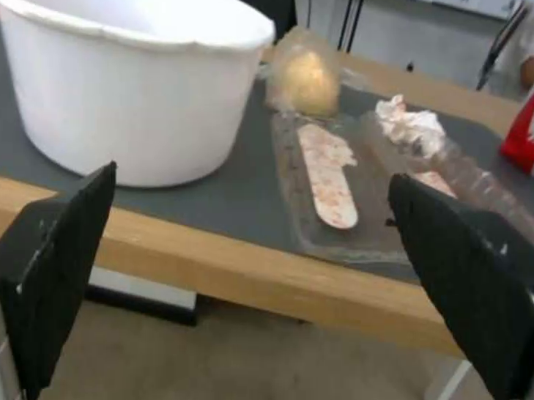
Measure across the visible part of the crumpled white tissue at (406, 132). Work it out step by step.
Physical span ≈ 5.2 cm
Endpoints: (400, 145), (418, 111)
Apparent span = √((418 - 400)² + (145 - 111)²) = 38 px
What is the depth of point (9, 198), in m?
0.242
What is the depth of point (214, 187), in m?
0.301
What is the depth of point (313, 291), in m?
0.243
